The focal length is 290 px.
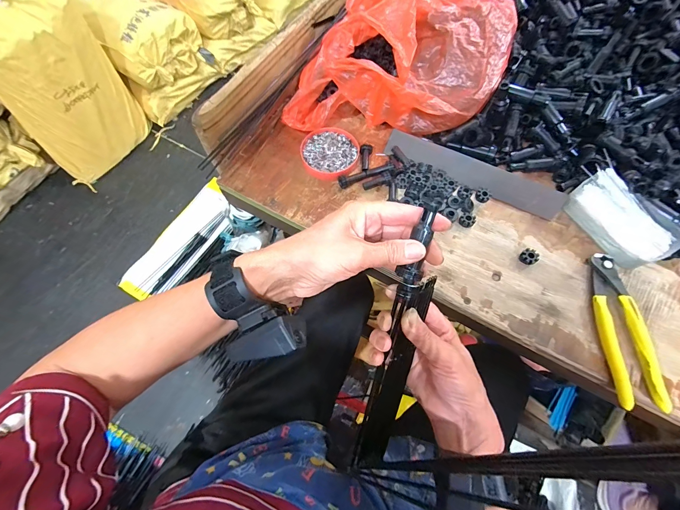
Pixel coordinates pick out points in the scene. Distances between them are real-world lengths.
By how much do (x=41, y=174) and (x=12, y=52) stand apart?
0.598m

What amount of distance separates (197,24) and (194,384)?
159.7 centimetres

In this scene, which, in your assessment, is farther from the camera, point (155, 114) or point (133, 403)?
point (155, 114)

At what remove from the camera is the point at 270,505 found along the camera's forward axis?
0.244 m

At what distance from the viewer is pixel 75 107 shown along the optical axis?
1.131m

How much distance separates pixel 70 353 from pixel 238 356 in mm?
136

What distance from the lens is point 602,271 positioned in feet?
1.154

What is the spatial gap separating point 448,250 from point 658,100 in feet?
1.212

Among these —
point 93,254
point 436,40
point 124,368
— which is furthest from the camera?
point 93,254

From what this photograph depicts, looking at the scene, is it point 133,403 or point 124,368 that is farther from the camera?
point 133,403

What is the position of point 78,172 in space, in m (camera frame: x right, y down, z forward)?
(-1.175, -0.369, 1.321)

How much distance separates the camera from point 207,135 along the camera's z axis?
1.194 feet

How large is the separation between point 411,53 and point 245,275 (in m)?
0.332

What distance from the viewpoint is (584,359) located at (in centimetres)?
32.6

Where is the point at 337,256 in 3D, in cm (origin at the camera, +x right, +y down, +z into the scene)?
(-0.2, 0.1, 22.3)

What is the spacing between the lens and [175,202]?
1.340 meters

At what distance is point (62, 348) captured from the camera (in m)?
0.250

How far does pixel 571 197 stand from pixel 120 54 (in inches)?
68.10

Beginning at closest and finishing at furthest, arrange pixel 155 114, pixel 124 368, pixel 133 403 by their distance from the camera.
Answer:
1. pixel 124 368
2. pixel 133 403
3. pixel 155 114

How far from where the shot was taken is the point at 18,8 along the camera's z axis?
2.963 feet

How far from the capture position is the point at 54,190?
1.364 meters

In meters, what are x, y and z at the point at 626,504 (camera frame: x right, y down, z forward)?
(0.668, 0.580, 0.685)

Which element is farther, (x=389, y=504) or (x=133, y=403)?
(x=133, y=403)
